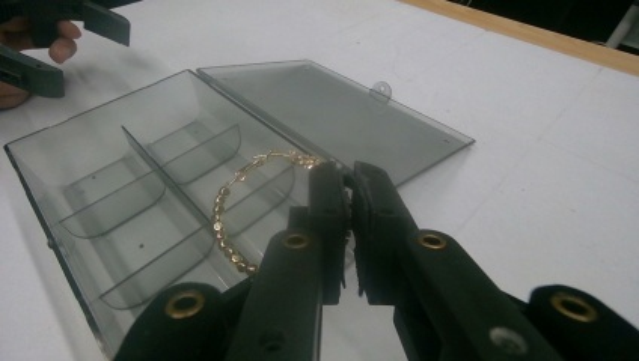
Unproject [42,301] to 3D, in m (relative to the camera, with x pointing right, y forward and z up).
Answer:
(-0.146, 0.172, -0.064)

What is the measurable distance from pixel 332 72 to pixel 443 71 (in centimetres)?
11.0

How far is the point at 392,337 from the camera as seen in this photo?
0.512ft

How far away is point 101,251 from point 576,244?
0.276m

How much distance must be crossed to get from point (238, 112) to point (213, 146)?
43 millimetres

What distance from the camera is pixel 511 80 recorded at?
0.308 meters

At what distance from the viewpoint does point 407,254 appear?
2.69 inches

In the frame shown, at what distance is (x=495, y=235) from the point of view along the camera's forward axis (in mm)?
194

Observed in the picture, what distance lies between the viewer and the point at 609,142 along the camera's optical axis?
0.249m

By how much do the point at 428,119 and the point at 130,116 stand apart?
229mm

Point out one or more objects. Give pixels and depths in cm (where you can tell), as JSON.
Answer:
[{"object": "gold beaded bracelet", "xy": [220, 199]}, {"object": "box", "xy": [45, 161], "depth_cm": 20.9}, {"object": "open lid", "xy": [324, 106], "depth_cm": 28.4}]

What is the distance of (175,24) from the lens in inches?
15.90

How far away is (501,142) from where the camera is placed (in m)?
0.250

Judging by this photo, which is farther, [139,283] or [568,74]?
[568,74]

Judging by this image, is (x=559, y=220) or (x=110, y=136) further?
(x=110, y=136)

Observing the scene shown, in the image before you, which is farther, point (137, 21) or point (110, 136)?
point (137, 21)

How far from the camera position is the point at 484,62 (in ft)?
1.086

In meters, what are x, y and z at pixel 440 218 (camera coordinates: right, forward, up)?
(0.075, 0.202, -0.024)
